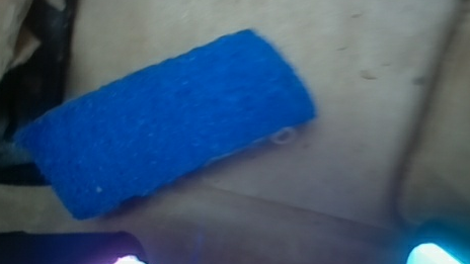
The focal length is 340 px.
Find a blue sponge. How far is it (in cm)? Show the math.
Pixel: (167, 123)
Edge pixels: (42, 176), (290, 67)
Span in pixels = √((290 - 42)² + (176 - 67)²) = 271 px
Physical span ≈ 6.6 cm
Depth = focal length × physical span / span in pixels = 340 × 6.6 / 271 = 8.3 cm
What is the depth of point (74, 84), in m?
0.097
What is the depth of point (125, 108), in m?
0.076
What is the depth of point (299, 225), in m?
0.097
